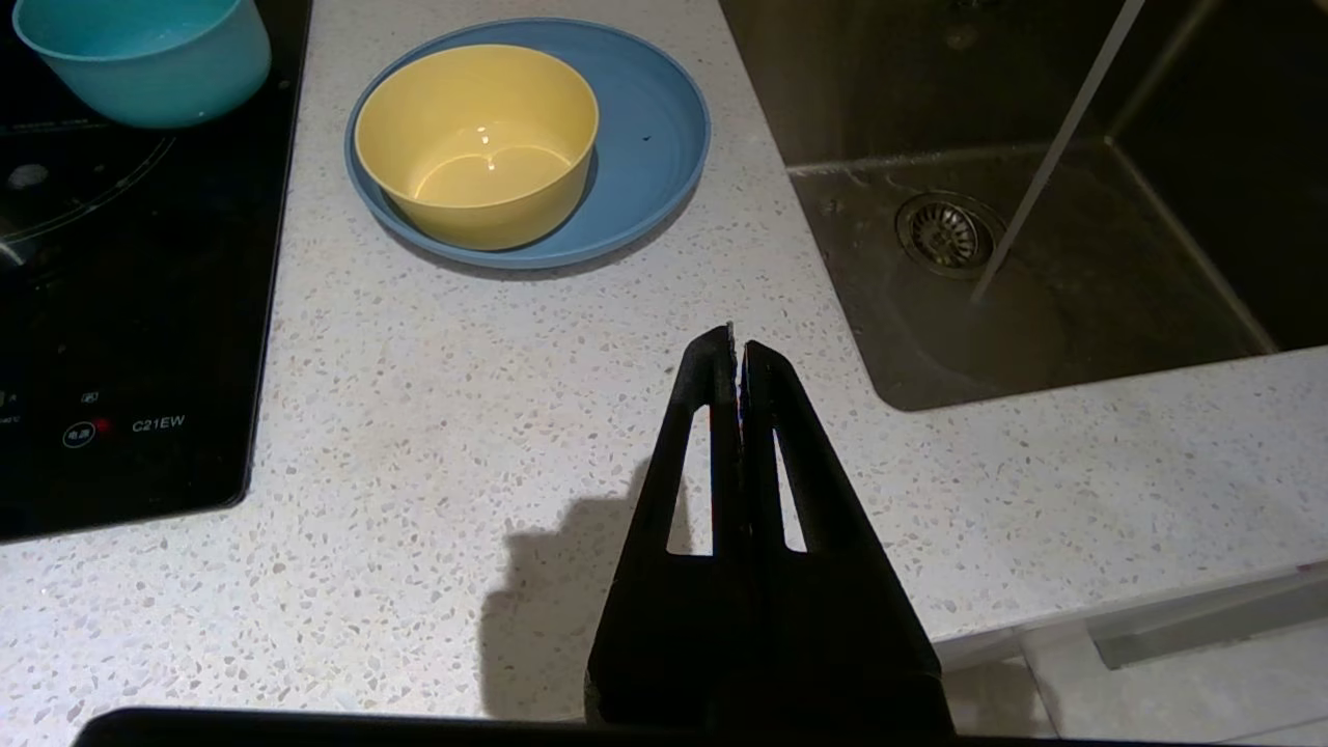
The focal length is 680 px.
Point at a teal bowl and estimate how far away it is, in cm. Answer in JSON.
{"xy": [163, 60], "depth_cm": 33.6}
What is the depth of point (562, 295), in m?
0.336
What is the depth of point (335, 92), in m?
0.401
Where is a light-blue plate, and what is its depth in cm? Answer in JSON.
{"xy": [652, 141], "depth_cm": 38.2}
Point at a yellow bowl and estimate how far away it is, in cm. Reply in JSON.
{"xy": [477, 126], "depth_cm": 37.4}
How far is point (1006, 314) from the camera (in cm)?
60.9
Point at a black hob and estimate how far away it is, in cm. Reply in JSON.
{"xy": [140, 211], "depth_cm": 35.1}
